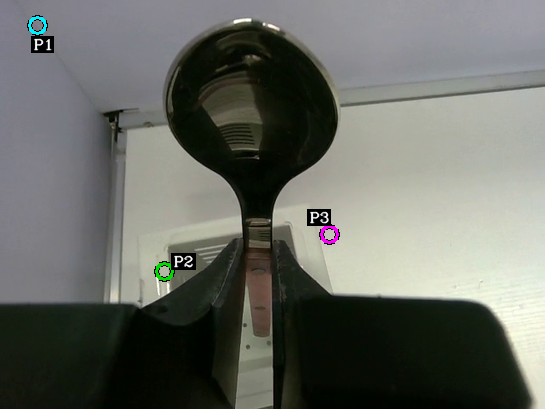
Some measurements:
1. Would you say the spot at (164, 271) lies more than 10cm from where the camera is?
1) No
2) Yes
2
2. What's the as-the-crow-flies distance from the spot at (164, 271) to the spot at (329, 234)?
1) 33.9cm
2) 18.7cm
2
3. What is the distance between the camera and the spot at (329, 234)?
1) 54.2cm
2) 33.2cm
2
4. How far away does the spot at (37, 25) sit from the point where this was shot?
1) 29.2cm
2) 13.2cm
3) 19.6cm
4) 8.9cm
1
